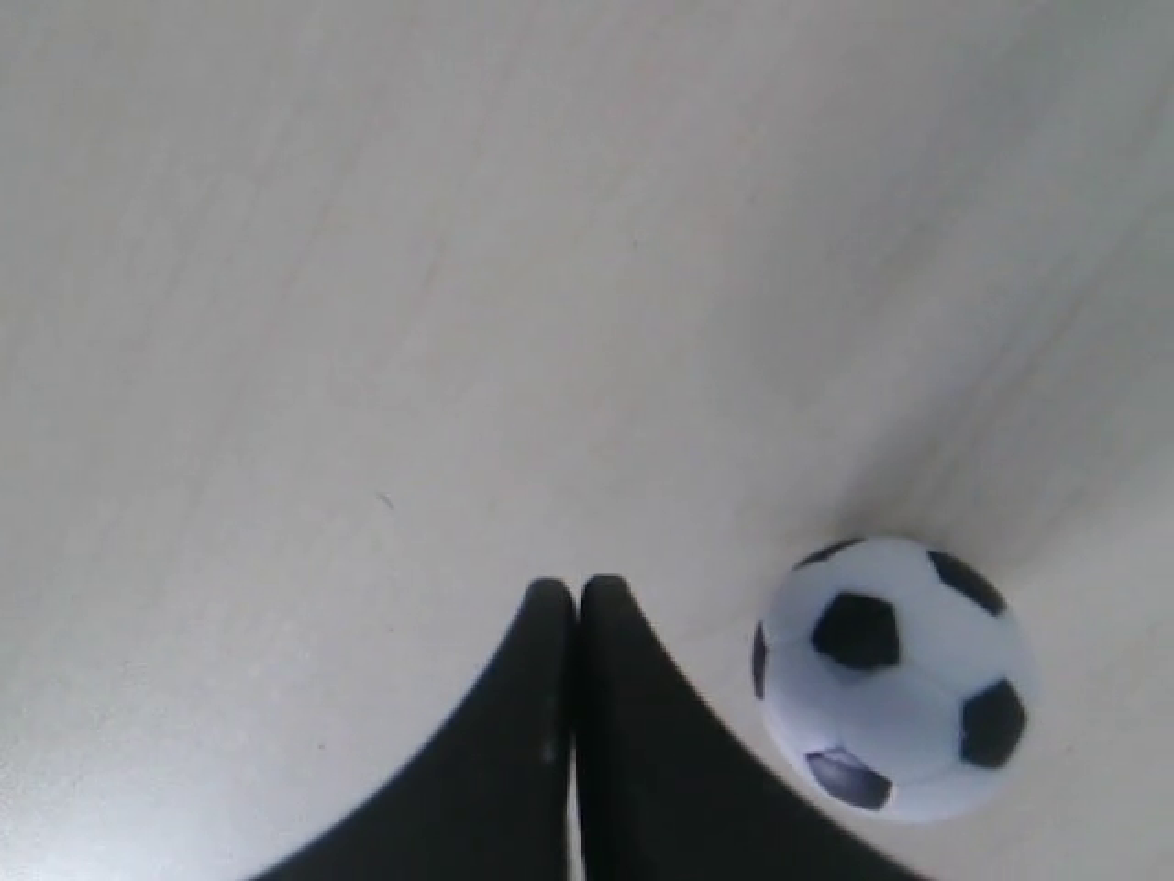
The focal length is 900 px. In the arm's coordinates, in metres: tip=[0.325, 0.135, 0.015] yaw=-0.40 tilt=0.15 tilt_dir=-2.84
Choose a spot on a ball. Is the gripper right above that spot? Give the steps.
Ball: at (894, 674)
Going straight down, the gripper lands at: (596, 546)
Offset right in the image ≈ 0.038 m
Offset up in the image ≈ 0.008 m (measured in the arm's xy plane; from this camera angle, the point appears below the landing spot)
Image right, in the arm's axes = (cos(yaw), sin(yaw)) = (cos(-0.40), sin(-0.40)) = (0.921, -0.389)
Image up, in the arm's axes = (-sin(yaw), cos(yaw)) = (0.389, 0.921)
Move = offset right × image right + offset up × image up = 0.038 × (0.921, -0.389) + 0.008 × (0.389, 0.921) = (0.038, -0.007) m
Goal = tip + move = (0.325, 0.135) + (0.038, -0.007) = (0.363, 0.128) m
Distance to move = √(0.038² + (-0.007)²) = 0.039 m
Lined up (within 0.02 m)? 0.039 ≥ 0.02, so no
